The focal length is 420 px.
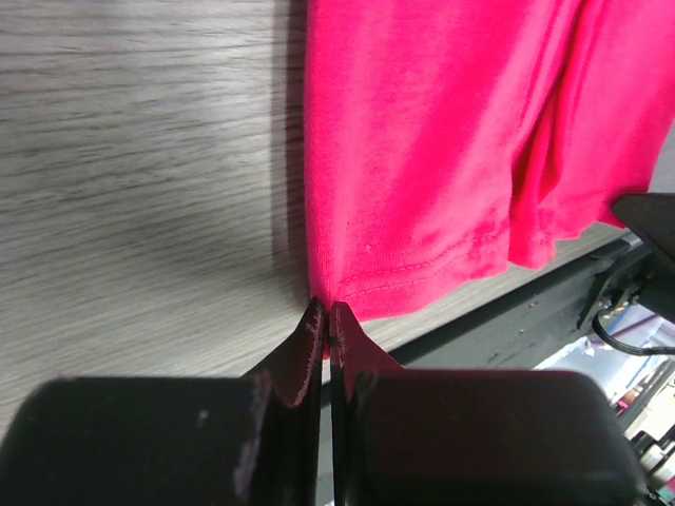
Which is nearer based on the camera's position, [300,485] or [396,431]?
[396,431]

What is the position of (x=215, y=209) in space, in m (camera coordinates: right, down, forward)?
(-0.034, -0.013, 0.114)

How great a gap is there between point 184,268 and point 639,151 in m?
0.239

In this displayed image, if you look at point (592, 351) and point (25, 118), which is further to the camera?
point (592, 351)

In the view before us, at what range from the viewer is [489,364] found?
11.83 inches

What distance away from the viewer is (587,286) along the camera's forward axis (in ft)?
1.104

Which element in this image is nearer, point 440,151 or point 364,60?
point 364,60

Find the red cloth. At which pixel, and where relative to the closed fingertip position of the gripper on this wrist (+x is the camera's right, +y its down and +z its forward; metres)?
(442, 157), offset (0.039, -0.052, -0.007)

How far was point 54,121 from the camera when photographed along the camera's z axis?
0.271 feet

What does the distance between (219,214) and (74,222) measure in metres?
0.035

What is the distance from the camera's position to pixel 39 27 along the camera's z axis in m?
0.074

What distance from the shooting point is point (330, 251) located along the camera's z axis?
136 millimetres

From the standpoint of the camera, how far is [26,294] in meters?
0.098

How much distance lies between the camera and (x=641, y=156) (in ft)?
0.738

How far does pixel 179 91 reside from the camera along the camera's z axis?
0.093 metres

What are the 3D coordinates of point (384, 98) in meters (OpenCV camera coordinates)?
(0.013, -0.046, 0.121)

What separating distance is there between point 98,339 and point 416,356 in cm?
16.2
